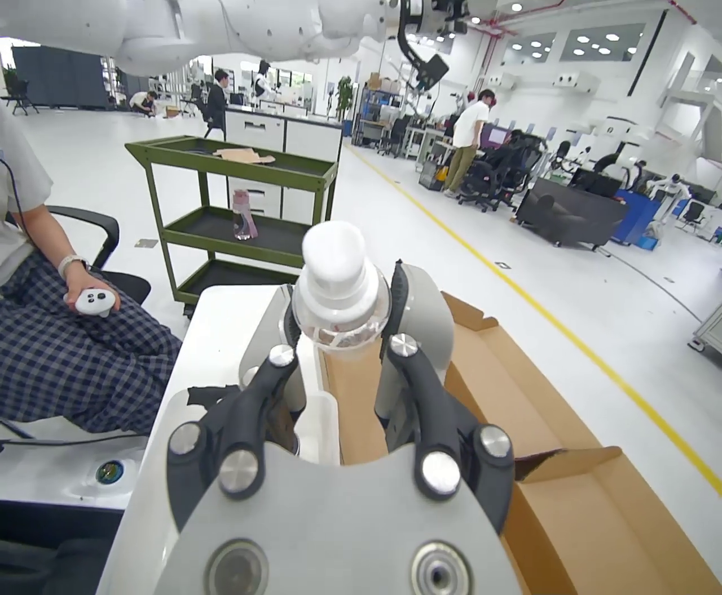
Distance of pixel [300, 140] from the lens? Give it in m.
1.6 meters

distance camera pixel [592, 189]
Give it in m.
2.8 meters

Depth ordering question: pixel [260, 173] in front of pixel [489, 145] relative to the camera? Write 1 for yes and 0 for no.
1

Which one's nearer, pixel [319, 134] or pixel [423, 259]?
pixel [319, 134]

